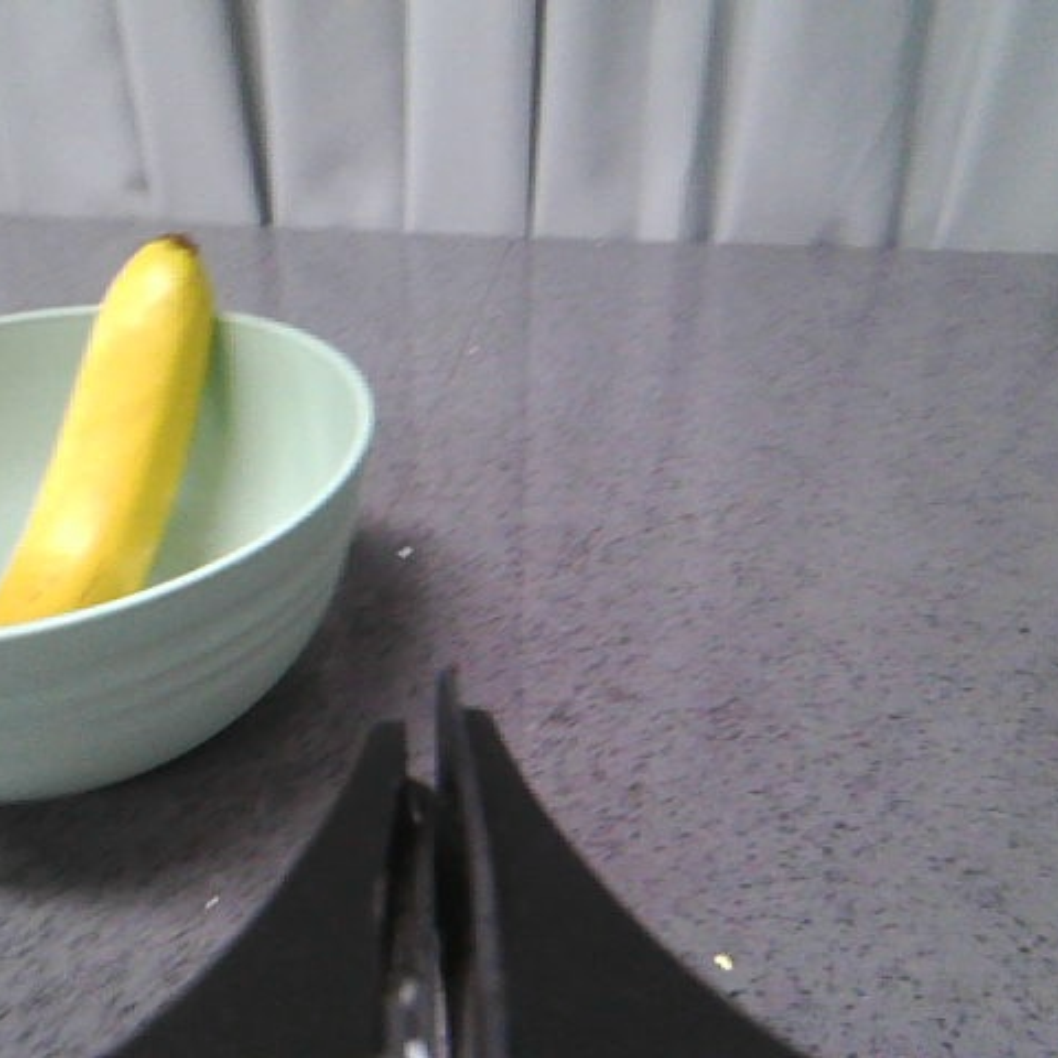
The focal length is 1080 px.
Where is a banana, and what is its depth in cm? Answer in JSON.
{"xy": [95, 527], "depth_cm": 34.7}
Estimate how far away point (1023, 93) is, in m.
0.653
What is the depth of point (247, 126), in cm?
77.8
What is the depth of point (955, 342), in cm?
58.1
